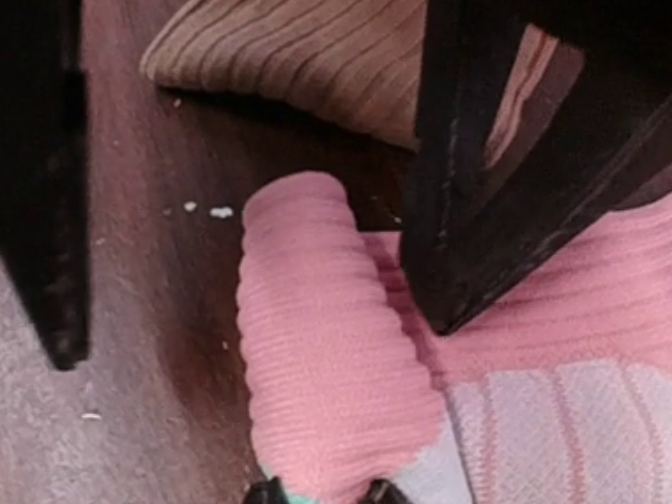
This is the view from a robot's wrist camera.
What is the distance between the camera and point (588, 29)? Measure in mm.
71 millimeters.

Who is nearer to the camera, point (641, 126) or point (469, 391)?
Point (641, 126).

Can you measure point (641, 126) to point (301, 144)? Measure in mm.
74 millimeters.

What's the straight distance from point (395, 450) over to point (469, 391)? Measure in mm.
20 millimeters.

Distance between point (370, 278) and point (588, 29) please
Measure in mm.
54 millimeters.

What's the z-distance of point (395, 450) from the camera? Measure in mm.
88 millimeters.

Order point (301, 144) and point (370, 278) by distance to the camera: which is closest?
Point (370, 278).

